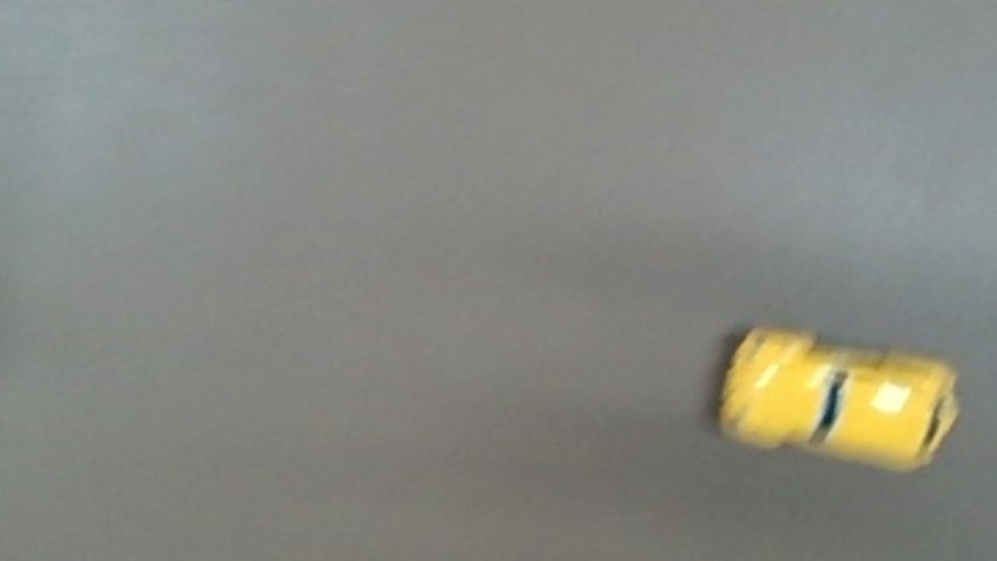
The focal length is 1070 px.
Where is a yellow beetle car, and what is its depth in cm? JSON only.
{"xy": [882, 410], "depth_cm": 47.2}
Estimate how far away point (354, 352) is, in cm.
47.6
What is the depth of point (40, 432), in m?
0.466
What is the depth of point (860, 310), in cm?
49.9
